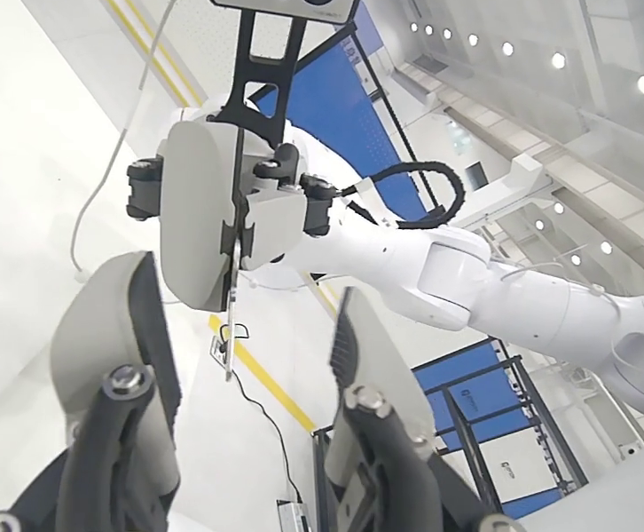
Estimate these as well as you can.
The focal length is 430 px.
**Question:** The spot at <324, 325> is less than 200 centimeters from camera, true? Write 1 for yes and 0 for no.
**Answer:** 0

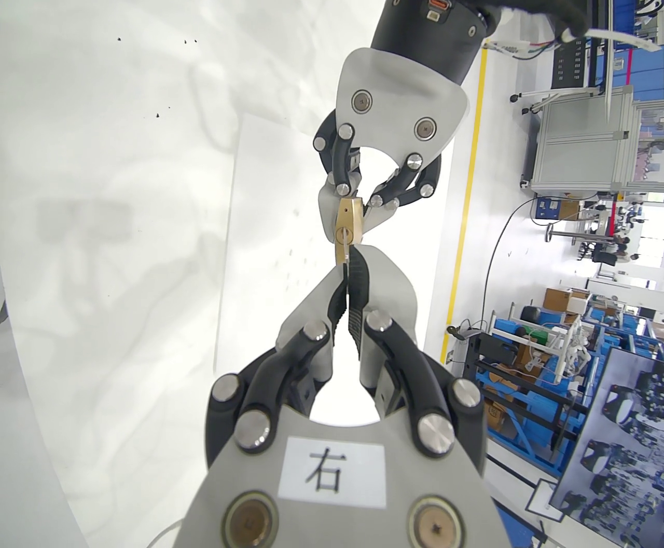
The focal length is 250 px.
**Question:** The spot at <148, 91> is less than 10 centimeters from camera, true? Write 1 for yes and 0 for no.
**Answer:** 0

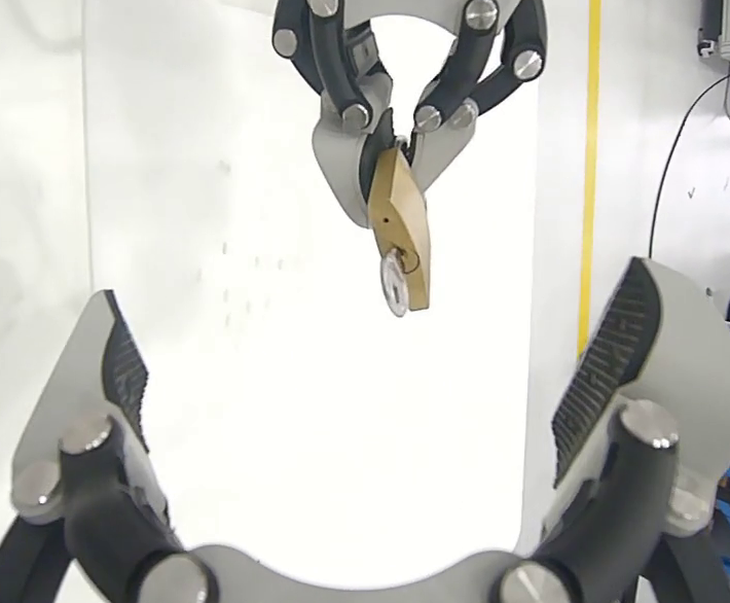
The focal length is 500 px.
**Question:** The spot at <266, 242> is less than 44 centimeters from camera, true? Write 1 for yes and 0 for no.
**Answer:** 1

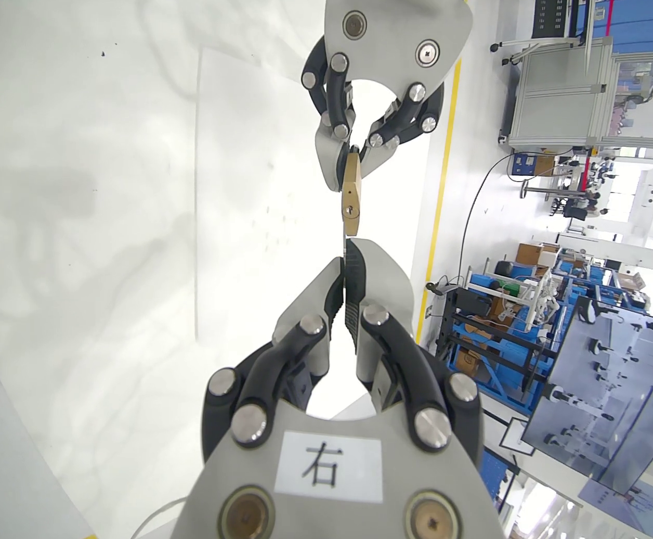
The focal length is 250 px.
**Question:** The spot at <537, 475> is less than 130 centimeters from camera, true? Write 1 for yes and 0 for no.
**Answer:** 0

